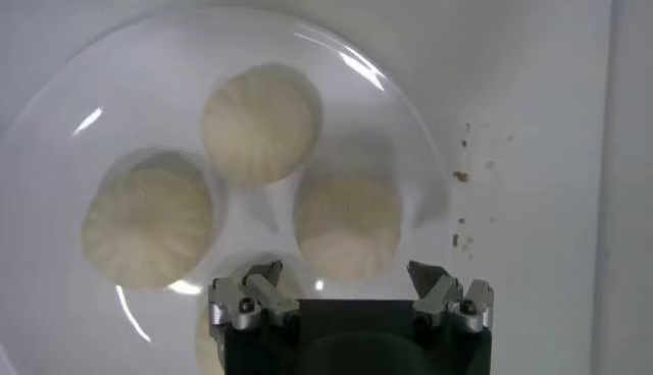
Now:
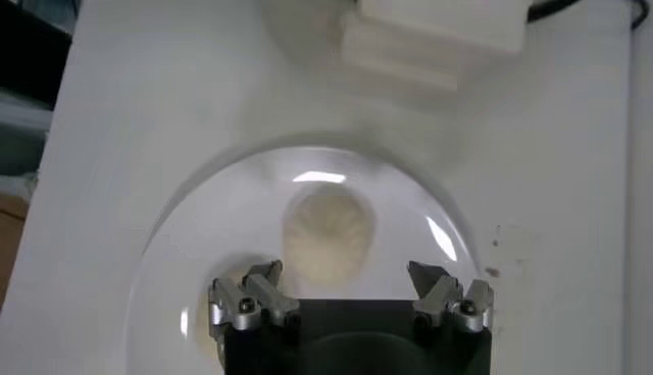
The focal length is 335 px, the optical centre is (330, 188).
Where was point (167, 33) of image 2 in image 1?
out of view
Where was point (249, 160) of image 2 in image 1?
[148, 24]
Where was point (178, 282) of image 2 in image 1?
[53, 171]
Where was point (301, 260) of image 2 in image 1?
[214, 152]
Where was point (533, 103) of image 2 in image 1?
out of view
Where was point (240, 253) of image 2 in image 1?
[136, 139]
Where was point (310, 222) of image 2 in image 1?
[226, 107]
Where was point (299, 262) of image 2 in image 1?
[211, 154]
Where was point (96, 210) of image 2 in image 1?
out of view
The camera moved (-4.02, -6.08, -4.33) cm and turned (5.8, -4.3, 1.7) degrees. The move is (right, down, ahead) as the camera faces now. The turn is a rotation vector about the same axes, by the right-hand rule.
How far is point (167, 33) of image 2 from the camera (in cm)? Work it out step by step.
In image 1: out of view, so can't triangulate
Depth ≈ 30.4 cm
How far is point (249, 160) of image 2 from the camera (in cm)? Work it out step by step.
In image 1: (148, 24)
Lens distortion: small
With the camera's turn undone = (148, 24) rotated by (-5.8, 4.3, -1.7) degrees = (182, 74)
Disparity in y = 74 - 160 = -86 px
Pixels from centre = 74 - 188 = -114 px
Depth = (focal length · move down - pixels from centre · move ahead) / disparity = (335 · (-6.08) - (-114) · (-4.33)) / (-86) = (-2036.8 - 493.62) / (-86) = -2530.42 / (-86) = 29.4 cm
